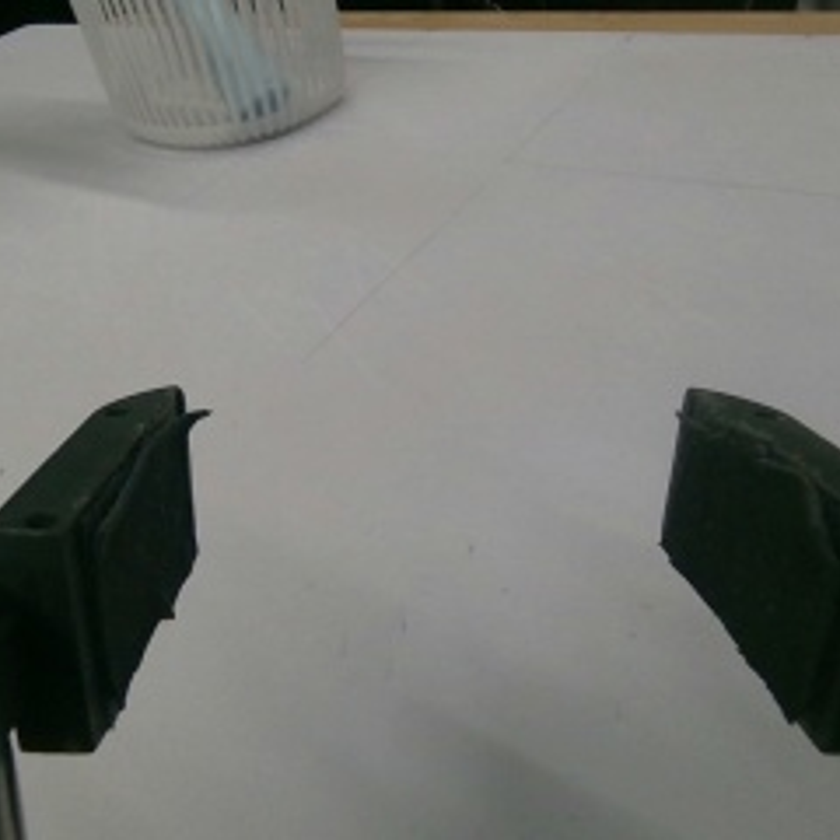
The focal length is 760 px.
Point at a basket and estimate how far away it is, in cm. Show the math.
Location: (215, 68)
Endpoints: (99, 75), (344, 75)
Size in pixels = 344 - 99 = 245 px
Actual size ~ 11.5 cm
Distance = focal length * actual size / size in pixels = 760 * 11.5 / 245 = 35.7 cm
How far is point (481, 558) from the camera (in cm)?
16.2
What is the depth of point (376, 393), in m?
0.207
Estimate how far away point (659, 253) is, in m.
0.234
